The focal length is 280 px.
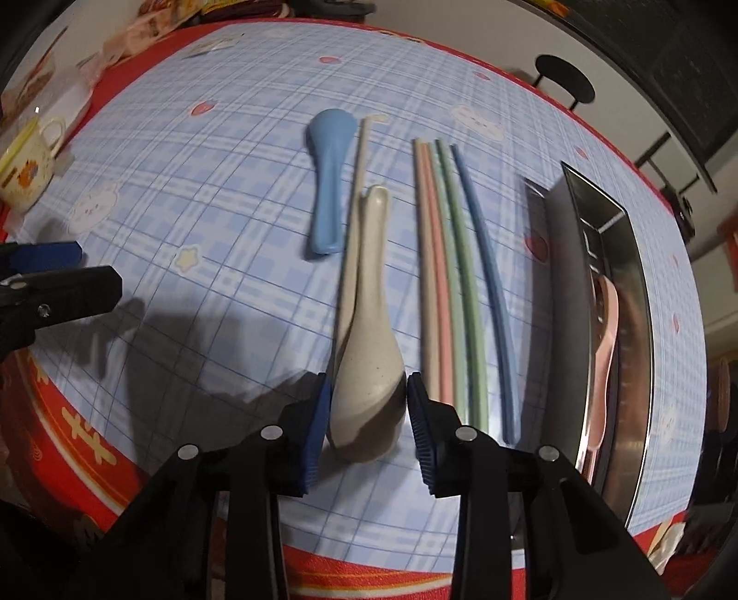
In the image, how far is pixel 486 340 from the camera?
0.15m

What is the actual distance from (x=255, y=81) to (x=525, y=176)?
0.29 meters

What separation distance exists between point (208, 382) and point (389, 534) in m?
0.12

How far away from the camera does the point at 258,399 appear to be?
4.99 inches

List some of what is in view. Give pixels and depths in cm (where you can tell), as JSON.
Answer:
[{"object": "blue plaid tablecloth", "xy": [222, 185], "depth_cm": 16.3}, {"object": "pink spoon", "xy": [604, 351], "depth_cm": 14.6}, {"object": "beige chopstick", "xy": [359, 176], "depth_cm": 17.7}, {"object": "blue spoon", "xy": [330, 180], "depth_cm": 16.7}, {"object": "beige soup spoon", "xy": [369, 323], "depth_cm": 13.5}, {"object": "steel tray", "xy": [632, 296]}]

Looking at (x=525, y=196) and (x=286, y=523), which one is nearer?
(x=286, y=523)

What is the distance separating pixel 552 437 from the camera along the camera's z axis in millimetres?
128

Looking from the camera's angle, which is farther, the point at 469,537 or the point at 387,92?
the point at 387,92

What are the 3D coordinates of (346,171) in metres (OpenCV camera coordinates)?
(-0.014, -0.094, 0.180)

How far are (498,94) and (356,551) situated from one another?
1.588 feet

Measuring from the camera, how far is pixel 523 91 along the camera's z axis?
305 mm

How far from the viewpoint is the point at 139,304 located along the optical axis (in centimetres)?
13.0

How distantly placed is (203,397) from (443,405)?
0.374 ft

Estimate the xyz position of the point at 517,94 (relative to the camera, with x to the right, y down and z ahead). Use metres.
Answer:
(0.226, -0.319, 0.292)

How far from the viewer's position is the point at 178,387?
121 millimetres

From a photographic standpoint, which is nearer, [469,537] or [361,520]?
[469,537]

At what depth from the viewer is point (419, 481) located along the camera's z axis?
0.12 meters

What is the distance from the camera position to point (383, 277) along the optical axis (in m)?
0.16
